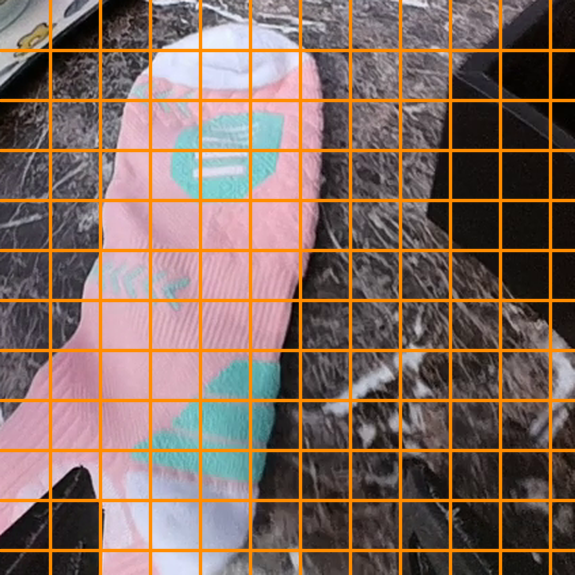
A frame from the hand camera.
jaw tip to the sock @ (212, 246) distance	0.095 m
